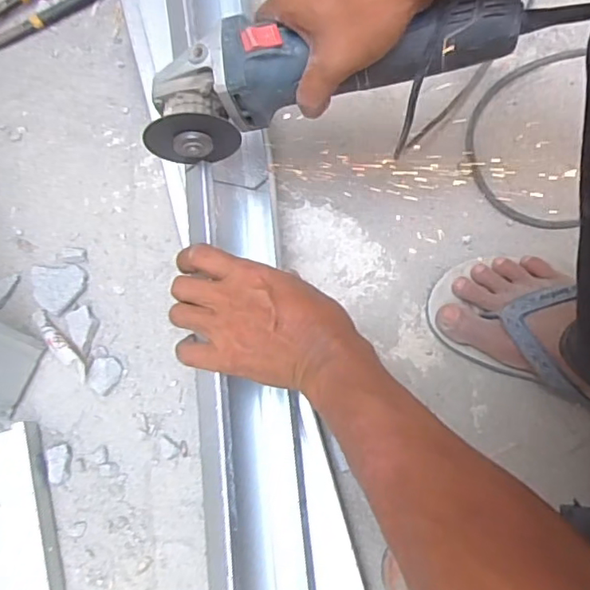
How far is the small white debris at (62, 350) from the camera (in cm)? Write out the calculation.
Edges: (32, 314), (86, 376)
True size ≈ 7.5 cm
Size in the image = √((86 - 32)² + (376 - 314)²) = 82 px
Focal length ≈ 560 px
Depth = focal length × true size / size in the image = 560 × 7.5 / 82 = 51.2 cm
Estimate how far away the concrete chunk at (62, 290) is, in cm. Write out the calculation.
Edges: (31, 281), (87, 281)
True size ≈ 5.4 cm
Size in the image = 87 - 31 = 56 px
Depth = focal length × true size / size in the image = 560 × 5.4 / 56 = 54.0 cm
